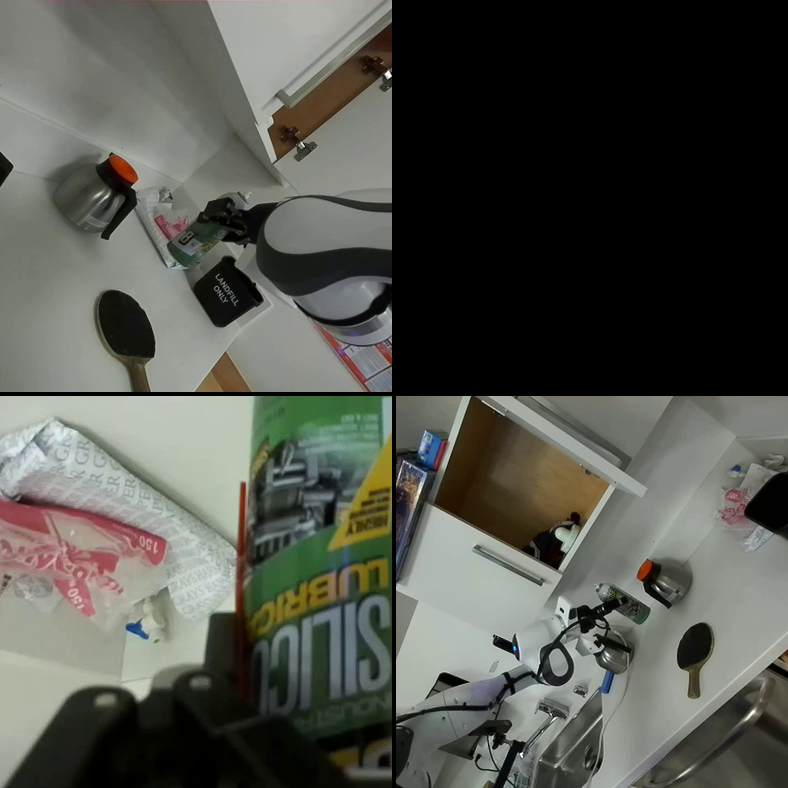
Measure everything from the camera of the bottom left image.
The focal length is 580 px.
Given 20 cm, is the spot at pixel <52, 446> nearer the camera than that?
No
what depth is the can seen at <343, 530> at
13.9 cm
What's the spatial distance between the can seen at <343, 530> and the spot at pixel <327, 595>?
1.7 cm
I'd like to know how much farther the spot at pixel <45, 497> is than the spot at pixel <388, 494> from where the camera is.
44.8 cm
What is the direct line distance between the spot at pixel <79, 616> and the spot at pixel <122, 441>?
33.7 cm
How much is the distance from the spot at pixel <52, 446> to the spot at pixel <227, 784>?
47.5 cm
